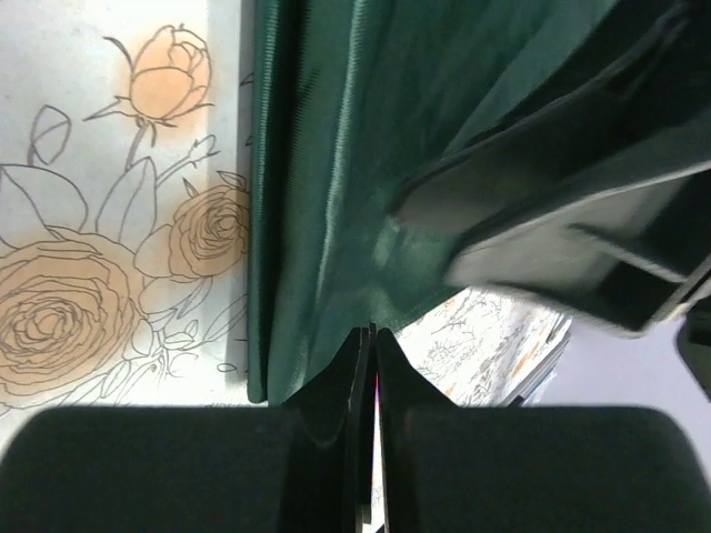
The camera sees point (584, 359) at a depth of thirty-three inches.
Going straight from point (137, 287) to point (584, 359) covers thirty-five inches.
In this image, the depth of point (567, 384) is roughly thirty-five inches.
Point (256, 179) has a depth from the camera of five inches.
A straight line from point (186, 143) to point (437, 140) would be four inches long.
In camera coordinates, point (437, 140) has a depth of seven inches.
